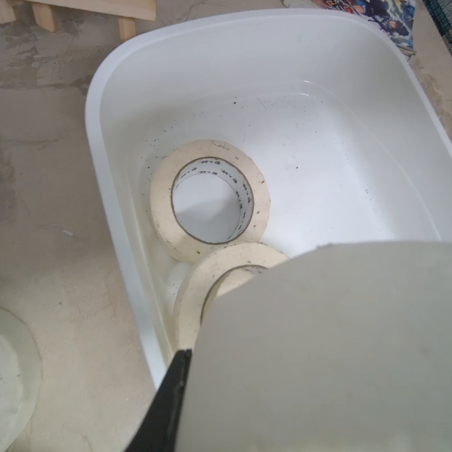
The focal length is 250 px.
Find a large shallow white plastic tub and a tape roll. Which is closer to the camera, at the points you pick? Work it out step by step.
Large shallow white plastic tub: pixel (297, 85), depth ~ 31.1 cm
Tape roll: pixel (204, 156), depth ~ 24.2 cm
Depths: 24.2 < 31.1
Closer to the camera: tape roll
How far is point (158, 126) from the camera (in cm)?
27.4
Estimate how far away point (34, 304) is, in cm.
21.8
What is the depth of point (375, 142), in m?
0.331
